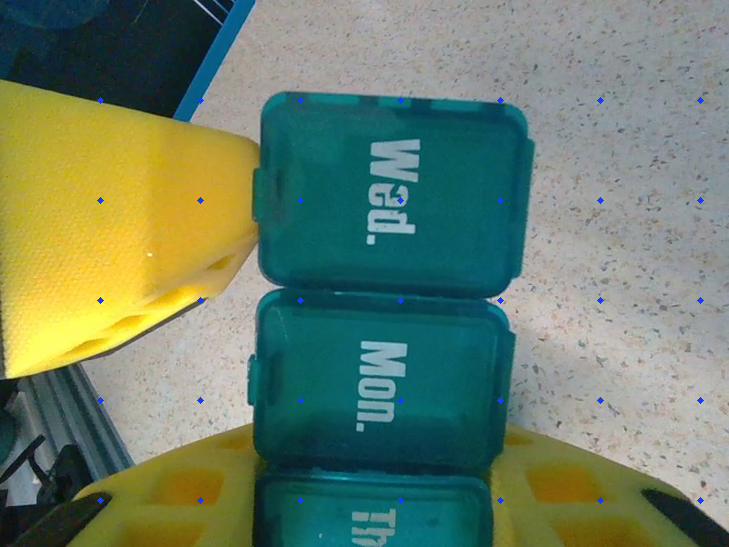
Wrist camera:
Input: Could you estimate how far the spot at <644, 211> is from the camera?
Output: around 23.1 cm
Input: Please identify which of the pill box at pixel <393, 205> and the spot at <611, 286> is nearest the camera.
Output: the pill box at pixel <393, 205>
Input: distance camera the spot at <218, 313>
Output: around 40.9 cm
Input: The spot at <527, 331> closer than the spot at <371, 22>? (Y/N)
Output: Y
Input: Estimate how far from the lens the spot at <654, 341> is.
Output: around 21.1 cm
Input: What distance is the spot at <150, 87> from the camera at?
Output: around 59.9 cm
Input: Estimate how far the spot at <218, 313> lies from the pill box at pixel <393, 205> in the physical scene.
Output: around 37.4 cm
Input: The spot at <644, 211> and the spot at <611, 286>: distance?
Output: around 4.4 cm
